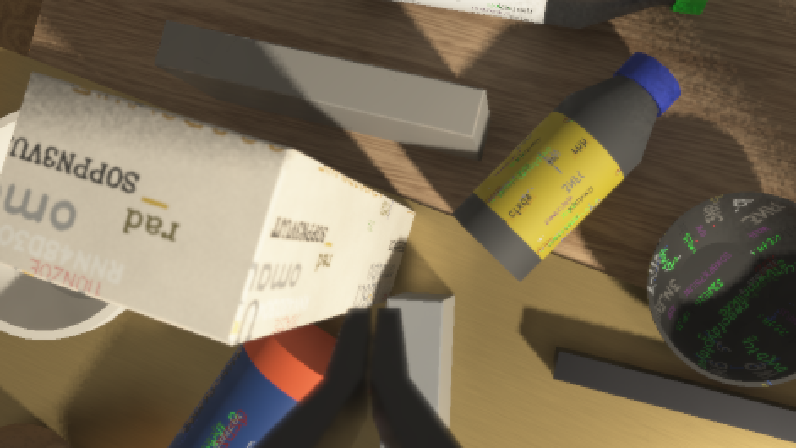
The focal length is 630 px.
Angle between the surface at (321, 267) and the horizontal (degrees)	90
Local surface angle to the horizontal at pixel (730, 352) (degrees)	53
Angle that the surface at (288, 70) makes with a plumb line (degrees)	90
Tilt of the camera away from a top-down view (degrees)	11
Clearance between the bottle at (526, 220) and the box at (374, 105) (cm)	1.2
